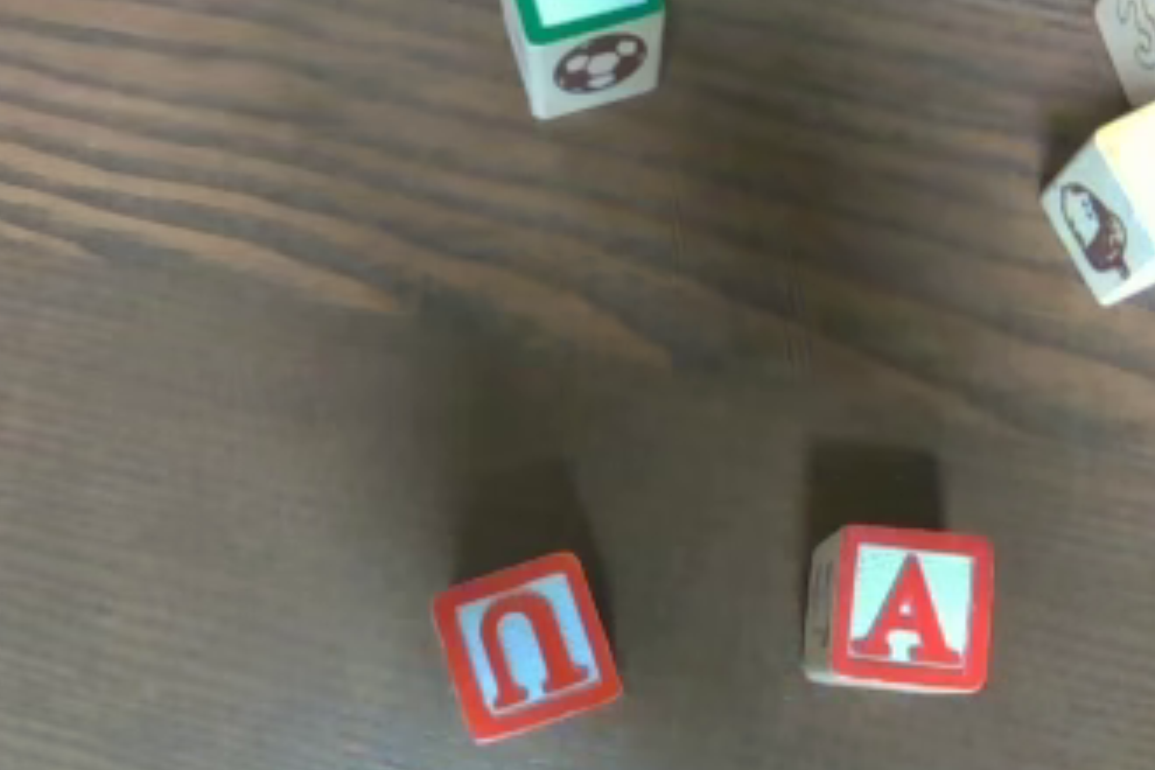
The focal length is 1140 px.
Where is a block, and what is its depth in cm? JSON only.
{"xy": [516, 617], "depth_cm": 21.9}
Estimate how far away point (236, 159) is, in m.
0.264
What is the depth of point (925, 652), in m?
0.217
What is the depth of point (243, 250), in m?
0.261
